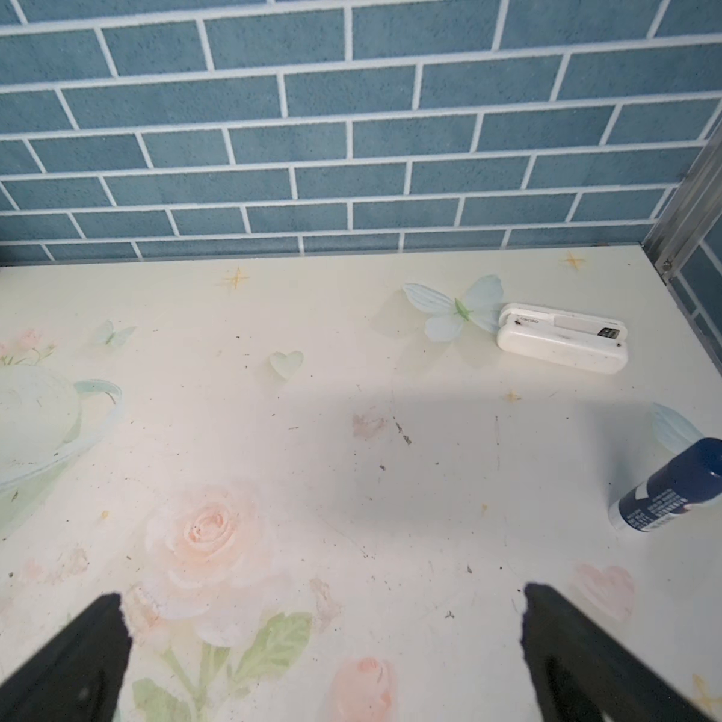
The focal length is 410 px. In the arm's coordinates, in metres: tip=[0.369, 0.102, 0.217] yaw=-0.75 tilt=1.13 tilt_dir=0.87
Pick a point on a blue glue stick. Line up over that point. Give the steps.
Blue glue stick: pixel (707, 470)
Where the gripper would land: (345, 676)
Error right in the picture ≈ 0.205 m
Error up in the picture ≈ 0.083 m
Picture right, in the arm's axes = (cos(yaw), sin(yaw)) = (cos(-0.75), sin(-0.75)) = (0.732, -0.682)
Picture up, in the arm's axes = (-sin(yaw), cos(yaw)) = (0.682, 0.732)
Move = error right × picture right + error up × picture up = 0.205 × (0.732, -0.682) + 0.083 × (0.682, 0.732) = (0.207, -0.079) m
New position = tip + move = (0.369, 0.102) + (0.207, -0.079) = (0.576, 0.023) m
Distance to move = √(0.207² + (-0.079)²) = 0.222 m
Already lined up (within 0.02 m)? 0.222 ≥ 0.02, so no
